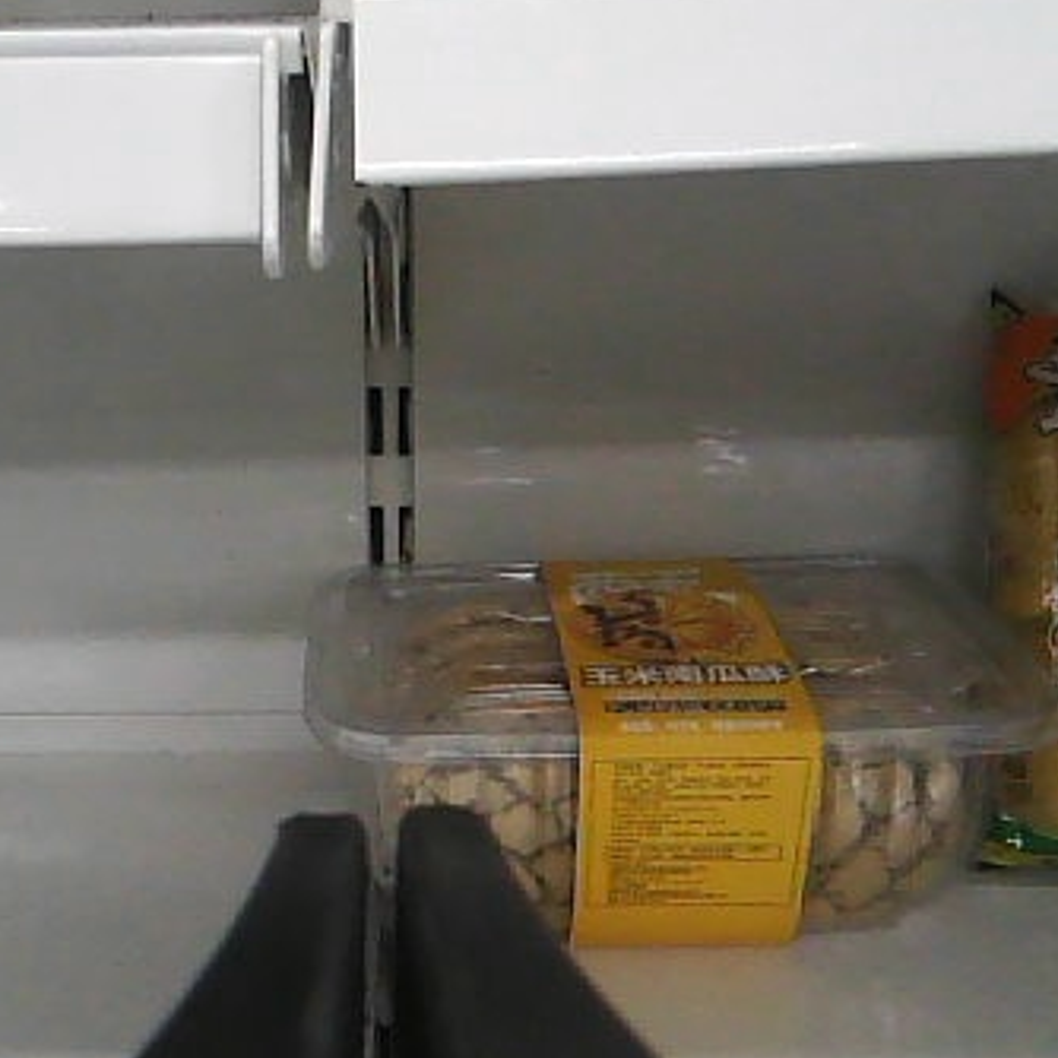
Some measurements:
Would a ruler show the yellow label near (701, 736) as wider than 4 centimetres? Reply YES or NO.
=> YES
